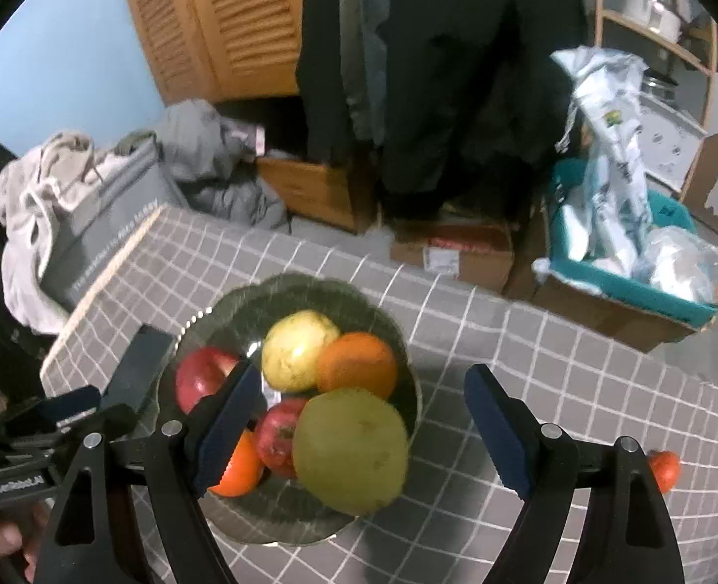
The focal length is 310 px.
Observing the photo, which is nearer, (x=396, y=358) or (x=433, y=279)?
(x=396, y=358)

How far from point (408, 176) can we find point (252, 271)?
0.28 m

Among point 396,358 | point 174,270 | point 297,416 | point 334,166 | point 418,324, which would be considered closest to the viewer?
point 297,416

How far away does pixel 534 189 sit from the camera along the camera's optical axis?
463mm

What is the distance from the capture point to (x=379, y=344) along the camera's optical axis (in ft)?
0.71

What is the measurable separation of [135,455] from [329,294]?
0.24 metres

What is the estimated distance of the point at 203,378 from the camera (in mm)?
228

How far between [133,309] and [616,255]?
72.1cm

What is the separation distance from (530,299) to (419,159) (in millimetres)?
287

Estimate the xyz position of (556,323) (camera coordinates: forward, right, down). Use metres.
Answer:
(0.248, 0.189, 0.031)

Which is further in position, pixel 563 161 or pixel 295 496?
pixel 563 161

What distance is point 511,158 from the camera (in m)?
0.43

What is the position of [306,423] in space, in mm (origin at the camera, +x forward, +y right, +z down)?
(162, -30, 76)

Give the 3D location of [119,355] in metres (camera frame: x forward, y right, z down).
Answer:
(0.319, -0.330, 0.088)

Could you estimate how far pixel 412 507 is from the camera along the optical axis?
184mm

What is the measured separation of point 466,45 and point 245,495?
562 millimetres

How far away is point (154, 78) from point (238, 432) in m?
1.23

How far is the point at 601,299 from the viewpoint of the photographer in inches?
13.36

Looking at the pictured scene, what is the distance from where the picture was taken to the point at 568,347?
9.34 inches

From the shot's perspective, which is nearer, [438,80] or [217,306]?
[217,306]

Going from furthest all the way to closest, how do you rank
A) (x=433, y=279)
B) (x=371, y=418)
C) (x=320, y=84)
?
(x=320, y=84) → (x=433, y=279) → (x=371, y=418)

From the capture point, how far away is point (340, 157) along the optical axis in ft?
1.76

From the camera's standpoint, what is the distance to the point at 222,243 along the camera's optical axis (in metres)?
0.38
